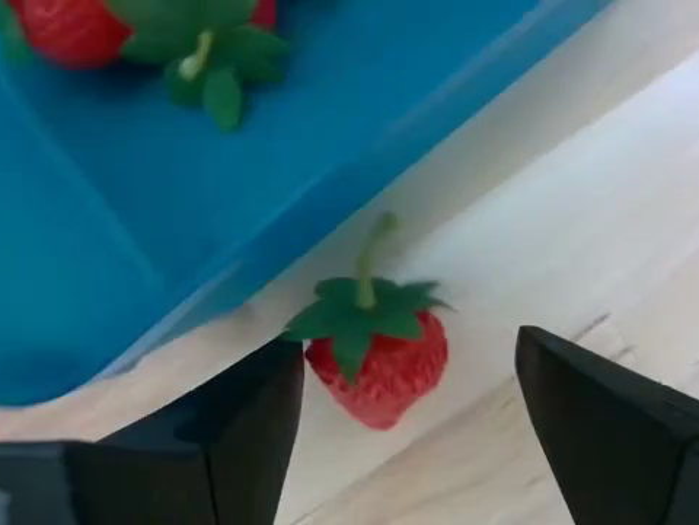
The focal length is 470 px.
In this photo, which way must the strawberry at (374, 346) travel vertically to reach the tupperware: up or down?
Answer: Up
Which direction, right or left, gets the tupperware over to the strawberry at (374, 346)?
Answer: Right
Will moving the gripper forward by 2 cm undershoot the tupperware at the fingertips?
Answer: No
